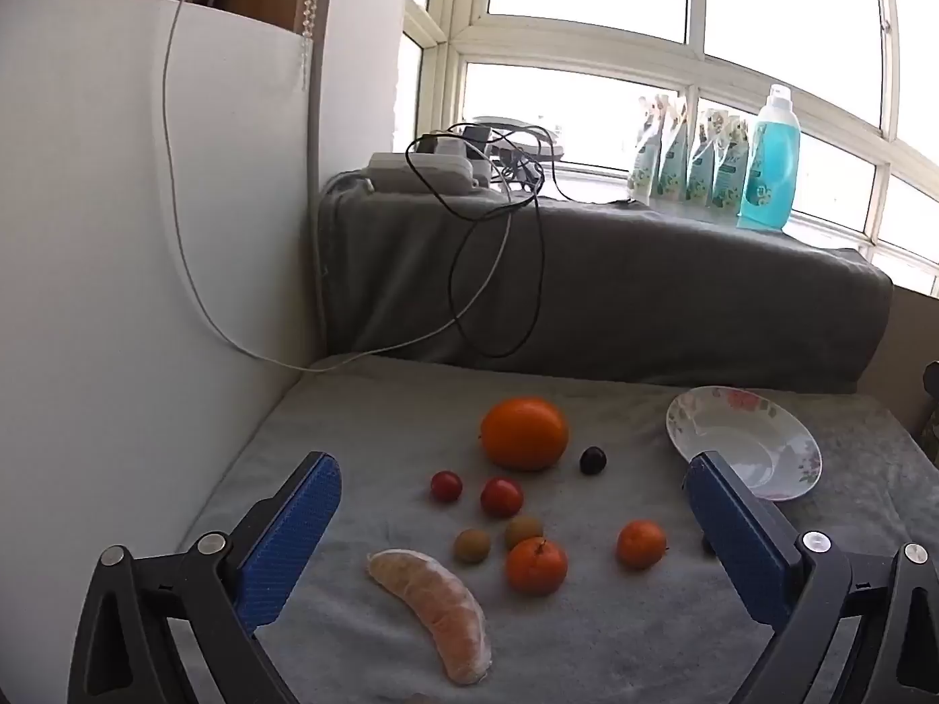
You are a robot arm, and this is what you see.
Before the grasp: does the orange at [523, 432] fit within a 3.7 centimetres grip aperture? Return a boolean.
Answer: False
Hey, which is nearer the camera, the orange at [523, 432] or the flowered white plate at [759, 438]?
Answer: The orange
